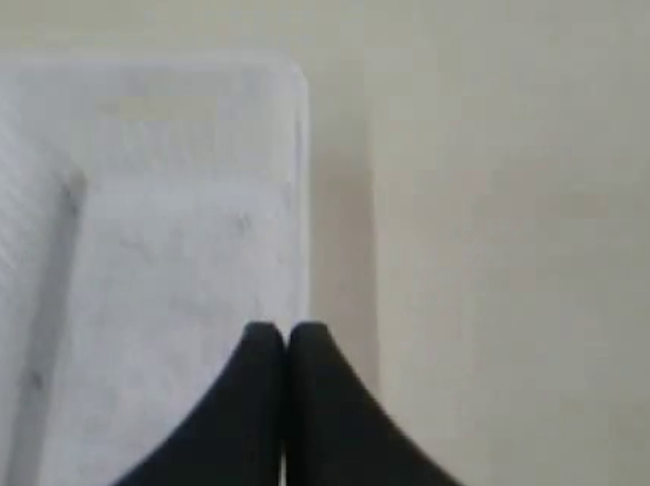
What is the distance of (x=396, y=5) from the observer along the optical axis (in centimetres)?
43.3

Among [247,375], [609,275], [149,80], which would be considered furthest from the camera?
[609,275]

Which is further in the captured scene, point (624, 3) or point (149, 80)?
point (624, 3)

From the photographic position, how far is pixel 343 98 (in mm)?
413

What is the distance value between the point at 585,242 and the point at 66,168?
0.27m

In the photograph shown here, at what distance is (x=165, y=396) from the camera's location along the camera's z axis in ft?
1.16

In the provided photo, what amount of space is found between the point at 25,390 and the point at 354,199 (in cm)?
18.6

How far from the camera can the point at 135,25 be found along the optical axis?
17.14 inches

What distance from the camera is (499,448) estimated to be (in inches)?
13.68

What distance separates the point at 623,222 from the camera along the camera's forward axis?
38.5cm

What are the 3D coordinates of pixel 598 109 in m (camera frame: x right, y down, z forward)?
(0.143, -0.071, 0.407)

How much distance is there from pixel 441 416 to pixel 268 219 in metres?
0.12

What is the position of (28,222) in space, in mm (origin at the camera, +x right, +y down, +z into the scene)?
(-141, -10, 351)

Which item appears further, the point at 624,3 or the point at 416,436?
the point at 624,3

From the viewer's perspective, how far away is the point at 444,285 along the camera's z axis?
1.228 feet

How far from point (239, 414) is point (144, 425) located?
0.28m

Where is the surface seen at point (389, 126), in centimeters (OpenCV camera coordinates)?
(3.5, -6.3, 40.6)

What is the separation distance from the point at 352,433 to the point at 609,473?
0.967ft

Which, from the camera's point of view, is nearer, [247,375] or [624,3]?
[247,375]

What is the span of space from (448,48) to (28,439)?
0.972 ft

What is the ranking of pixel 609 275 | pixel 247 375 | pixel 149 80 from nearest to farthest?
pixel 247 375, pixel 149 80, pixel 609 275

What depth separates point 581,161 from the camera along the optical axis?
0.40 metres

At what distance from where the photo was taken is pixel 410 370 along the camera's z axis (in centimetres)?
35.9
